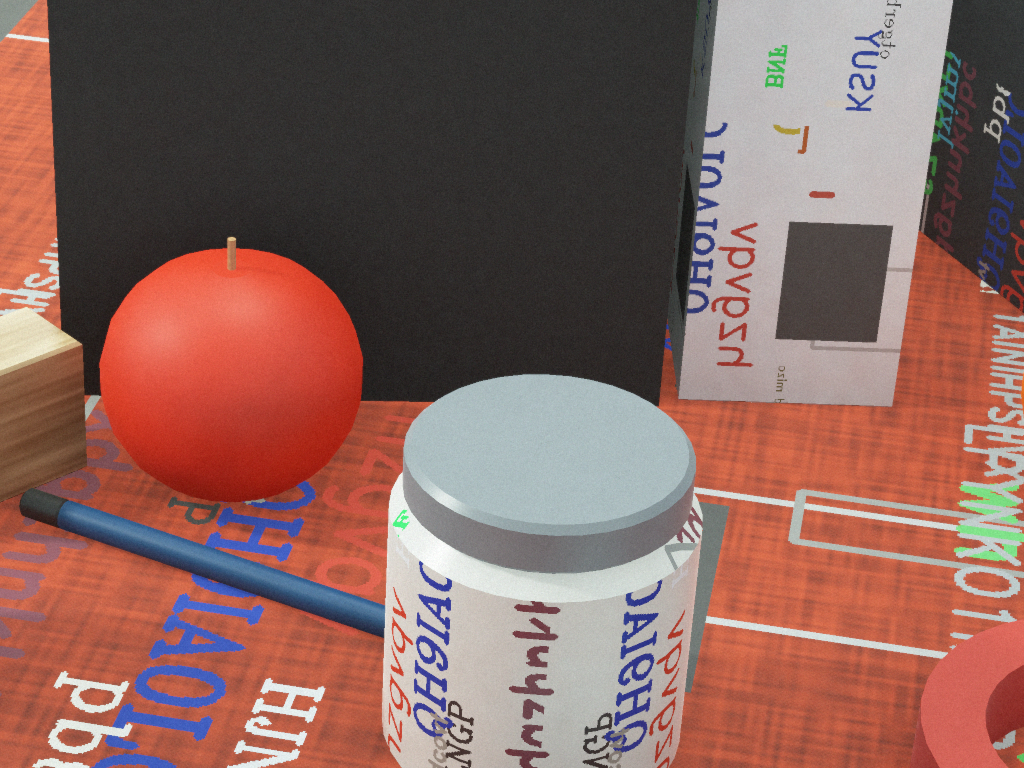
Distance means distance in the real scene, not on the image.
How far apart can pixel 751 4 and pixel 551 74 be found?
0.066 meters

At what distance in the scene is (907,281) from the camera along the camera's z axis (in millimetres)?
866

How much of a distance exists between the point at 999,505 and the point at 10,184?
40.0 centimetres

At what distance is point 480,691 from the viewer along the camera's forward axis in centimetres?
67.2

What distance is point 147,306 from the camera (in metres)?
0.790

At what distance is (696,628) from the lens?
2.552 feet

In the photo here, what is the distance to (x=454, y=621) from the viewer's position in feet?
2.184

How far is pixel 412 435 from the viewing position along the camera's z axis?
2.231ft

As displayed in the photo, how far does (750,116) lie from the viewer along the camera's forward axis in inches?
32.83

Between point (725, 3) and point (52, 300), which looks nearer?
point (725, 3)

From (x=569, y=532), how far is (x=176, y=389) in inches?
6.93

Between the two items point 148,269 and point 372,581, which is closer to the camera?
point 372,581

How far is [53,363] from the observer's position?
805 millimetres

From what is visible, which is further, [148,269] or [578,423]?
[148,269]

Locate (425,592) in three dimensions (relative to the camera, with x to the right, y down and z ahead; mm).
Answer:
(-22, 53, 669)

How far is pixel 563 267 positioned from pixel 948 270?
0.193 metres

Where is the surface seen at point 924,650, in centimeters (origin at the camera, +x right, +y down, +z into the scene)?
(12.2, 7.9, 77.4)
